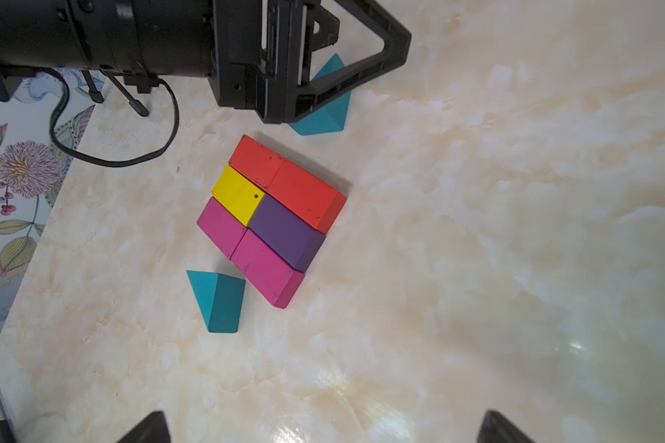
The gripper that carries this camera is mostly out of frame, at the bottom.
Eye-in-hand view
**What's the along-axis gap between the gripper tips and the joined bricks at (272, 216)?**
16.7 cm

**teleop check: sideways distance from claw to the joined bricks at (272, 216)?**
4.0 cm to the left

